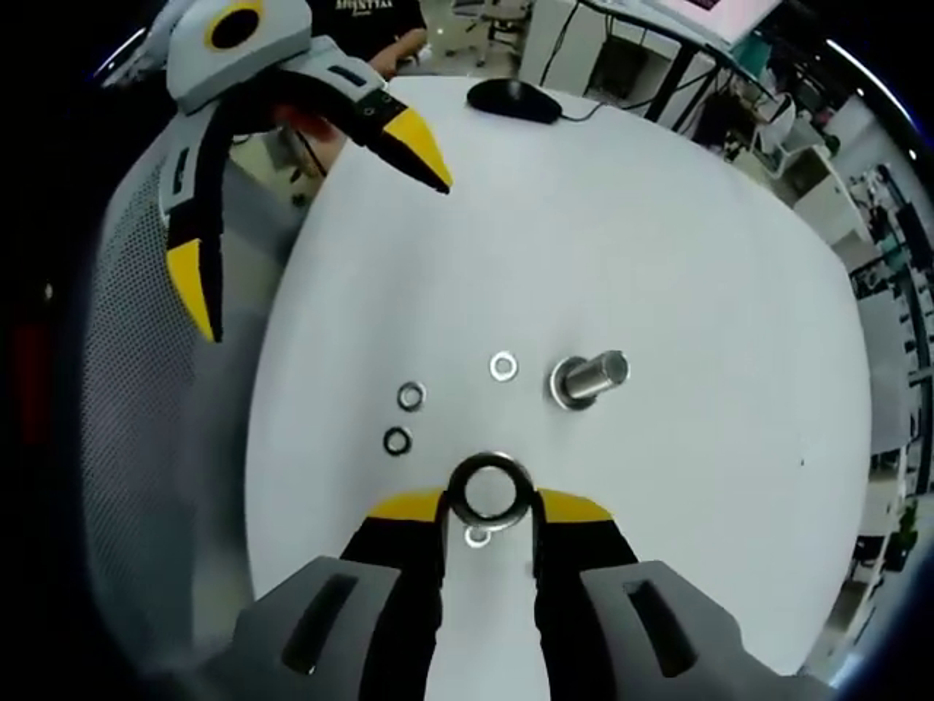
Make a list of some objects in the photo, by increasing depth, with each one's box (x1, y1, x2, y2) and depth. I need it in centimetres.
metal bolt: [549, 350, 629, 410]; 17.3 cm
small metal washer: [464, 526, 492, 549]; 17.7 cm
small metal washer: [397, 381, 426, 412]; 19.6 cm
black computer mouse: [467, 79, 562, 124]; 25.3 cm

